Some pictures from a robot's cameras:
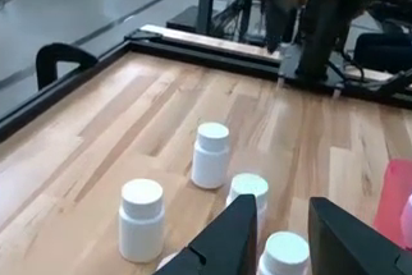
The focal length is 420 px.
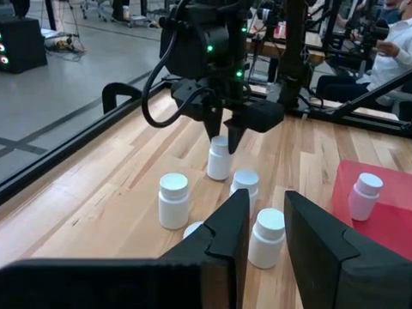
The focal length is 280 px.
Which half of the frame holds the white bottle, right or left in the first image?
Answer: right
